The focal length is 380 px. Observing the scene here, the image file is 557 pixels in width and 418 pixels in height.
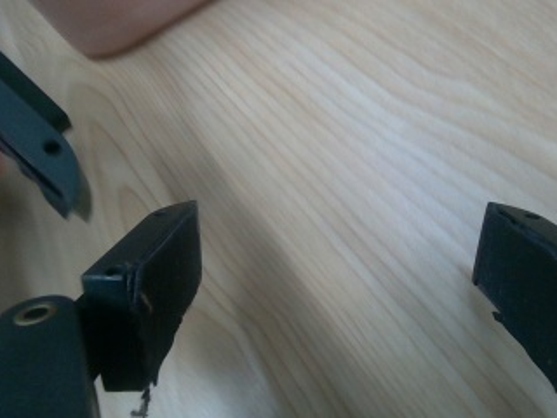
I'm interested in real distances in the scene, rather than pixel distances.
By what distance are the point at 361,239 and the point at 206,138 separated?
0.263 ft

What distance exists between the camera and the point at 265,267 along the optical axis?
0.124 meters

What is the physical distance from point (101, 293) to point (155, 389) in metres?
0.064

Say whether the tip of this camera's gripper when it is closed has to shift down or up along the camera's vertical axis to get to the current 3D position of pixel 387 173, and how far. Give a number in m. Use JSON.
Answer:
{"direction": "up", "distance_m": 0.019}

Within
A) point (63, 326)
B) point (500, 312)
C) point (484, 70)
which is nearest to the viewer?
point (63, 326)

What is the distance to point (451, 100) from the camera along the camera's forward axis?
13.7 cm

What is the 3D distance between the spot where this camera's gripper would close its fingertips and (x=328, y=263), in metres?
0.013

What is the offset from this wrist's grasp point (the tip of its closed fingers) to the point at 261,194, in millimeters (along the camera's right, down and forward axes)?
(-21, -12, 27)

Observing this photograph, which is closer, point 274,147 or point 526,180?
point 526,180

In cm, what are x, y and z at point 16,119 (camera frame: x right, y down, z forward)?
(-5.6, -1.9, 8.4)

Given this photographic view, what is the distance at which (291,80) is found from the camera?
0.165 metres

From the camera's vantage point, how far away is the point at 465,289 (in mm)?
103

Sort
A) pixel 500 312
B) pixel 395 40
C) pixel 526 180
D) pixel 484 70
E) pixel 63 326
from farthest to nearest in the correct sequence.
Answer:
pixel 395 40, pixel 484 70, pixel 526 180, pixel 500 312, pixel 63 326

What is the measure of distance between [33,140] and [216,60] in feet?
0.393

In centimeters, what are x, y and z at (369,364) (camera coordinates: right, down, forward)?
(2.5, 4.2, 10.1)

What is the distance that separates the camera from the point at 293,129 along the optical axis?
150mm

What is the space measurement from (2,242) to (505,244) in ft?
0.597

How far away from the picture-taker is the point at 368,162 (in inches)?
5.23

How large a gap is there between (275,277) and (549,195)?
0.286ft

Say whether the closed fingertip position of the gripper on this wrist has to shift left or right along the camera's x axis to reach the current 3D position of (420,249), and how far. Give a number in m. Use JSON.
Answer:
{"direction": "right", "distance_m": 0.028}

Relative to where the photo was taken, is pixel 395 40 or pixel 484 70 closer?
pixel 484 70

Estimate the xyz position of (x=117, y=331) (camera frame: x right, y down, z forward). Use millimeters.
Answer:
(-27, 21, 65)

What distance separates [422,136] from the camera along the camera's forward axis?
0.434 ft

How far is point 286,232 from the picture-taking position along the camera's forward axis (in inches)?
5.03

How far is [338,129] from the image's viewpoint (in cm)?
14.4

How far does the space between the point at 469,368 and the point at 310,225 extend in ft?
0.202
